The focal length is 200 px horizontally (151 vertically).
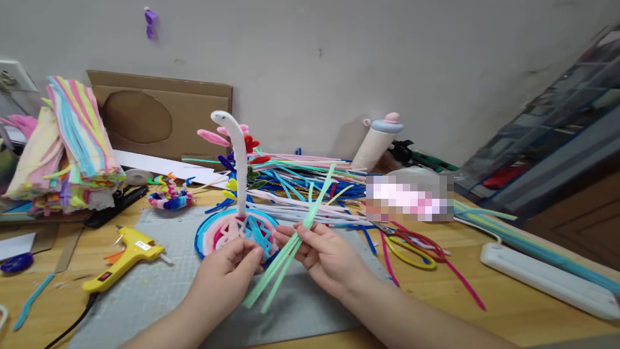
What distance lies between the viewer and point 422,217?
0.53 m

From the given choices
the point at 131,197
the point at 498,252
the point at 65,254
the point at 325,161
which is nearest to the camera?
the point at 65,254

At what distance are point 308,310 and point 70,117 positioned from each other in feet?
1.97

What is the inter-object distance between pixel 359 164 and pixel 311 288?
0.49 m

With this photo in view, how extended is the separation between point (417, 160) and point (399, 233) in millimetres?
313

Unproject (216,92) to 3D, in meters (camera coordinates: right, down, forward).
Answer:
(-0.210, -0.246, 0.417)

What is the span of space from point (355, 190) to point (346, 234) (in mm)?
175

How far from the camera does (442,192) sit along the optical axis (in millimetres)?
518

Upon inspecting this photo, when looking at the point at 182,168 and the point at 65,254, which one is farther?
the point at 182,168

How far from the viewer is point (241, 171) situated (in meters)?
0.30

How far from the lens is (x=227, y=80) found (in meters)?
0.54

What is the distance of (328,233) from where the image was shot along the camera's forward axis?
0.30 meters

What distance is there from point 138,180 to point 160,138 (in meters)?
0.15

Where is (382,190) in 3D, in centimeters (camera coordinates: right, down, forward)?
(17.7, 5.4, 56.2)

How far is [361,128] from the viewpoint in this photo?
2.177ft

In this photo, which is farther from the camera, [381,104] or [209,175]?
[381,104]

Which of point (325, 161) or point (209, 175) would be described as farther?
point (325, 161)

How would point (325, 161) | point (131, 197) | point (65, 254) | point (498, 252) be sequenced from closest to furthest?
1. point (65, 254)
2. point (131, 197)
3. point (498, 252)
4. point (325, 161)

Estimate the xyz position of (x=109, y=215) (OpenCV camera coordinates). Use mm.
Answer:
(-405, 110, 320)

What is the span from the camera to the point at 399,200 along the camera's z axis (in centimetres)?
54.8

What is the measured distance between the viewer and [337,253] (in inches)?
9.94

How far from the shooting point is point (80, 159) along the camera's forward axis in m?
0.27

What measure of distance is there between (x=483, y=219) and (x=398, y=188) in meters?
0.18
